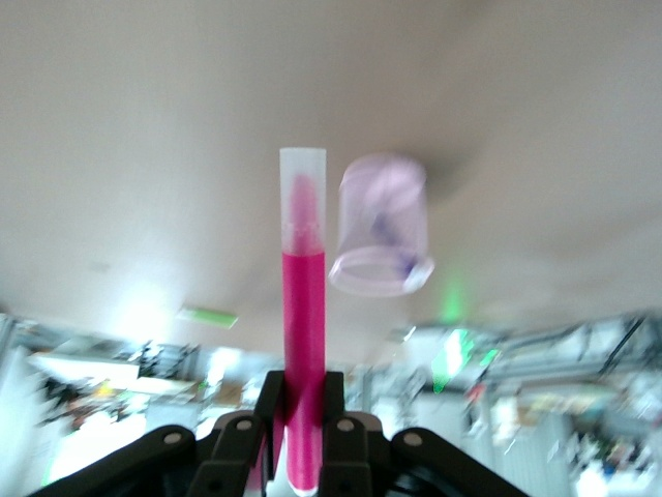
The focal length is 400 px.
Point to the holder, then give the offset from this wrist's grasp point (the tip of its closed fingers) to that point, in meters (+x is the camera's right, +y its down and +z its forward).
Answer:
(383, 224), offset (0.054, -0.082, 0.183)

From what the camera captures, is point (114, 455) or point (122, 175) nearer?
point (114, 455)

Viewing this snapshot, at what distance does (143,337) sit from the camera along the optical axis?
1269 millimetres

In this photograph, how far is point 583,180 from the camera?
381 millimetres

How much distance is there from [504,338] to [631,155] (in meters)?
0.657

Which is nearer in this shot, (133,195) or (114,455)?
(114,455)

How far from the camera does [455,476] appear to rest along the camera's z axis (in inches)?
3.72

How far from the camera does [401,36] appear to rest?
0.257 metres

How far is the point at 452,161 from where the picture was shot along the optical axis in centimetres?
36.8

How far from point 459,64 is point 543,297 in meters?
0.545

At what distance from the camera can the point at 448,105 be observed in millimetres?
307

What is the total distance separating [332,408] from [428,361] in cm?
81.5

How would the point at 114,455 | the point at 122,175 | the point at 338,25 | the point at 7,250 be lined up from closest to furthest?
the point at 114,455 → the point at 338,25 → the point at 122,175 → the point at 7,250

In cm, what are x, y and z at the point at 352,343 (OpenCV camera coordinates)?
(5.3, 26.7, 114.9)

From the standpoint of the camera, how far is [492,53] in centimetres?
26.3

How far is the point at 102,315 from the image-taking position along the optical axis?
1030mm

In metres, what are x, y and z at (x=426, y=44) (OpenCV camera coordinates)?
(0.061, -0.135, 0.260)

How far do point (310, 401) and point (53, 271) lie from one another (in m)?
0.783
